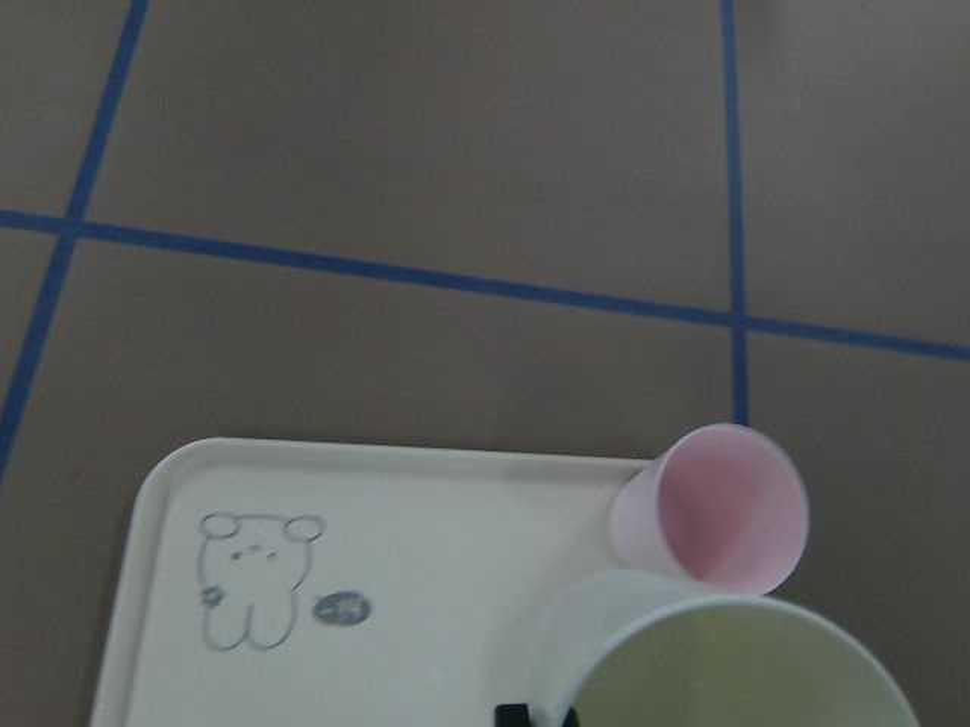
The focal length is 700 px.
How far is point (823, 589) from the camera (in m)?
0.391
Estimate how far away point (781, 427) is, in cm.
41.5
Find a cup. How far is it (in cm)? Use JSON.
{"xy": [716, 511], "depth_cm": 38.1}
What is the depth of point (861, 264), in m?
0.456
